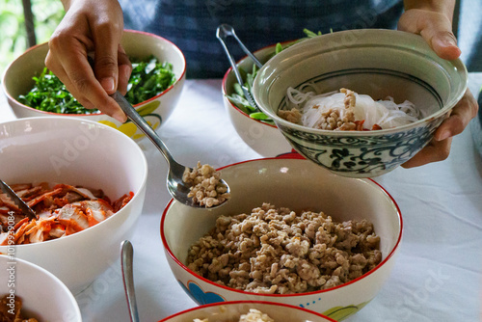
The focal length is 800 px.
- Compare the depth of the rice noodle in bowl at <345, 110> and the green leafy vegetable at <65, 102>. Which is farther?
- the green leafy vegetable
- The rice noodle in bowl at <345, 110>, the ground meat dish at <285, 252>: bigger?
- the ground meat dish
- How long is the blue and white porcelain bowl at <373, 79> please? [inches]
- 6.9 inches
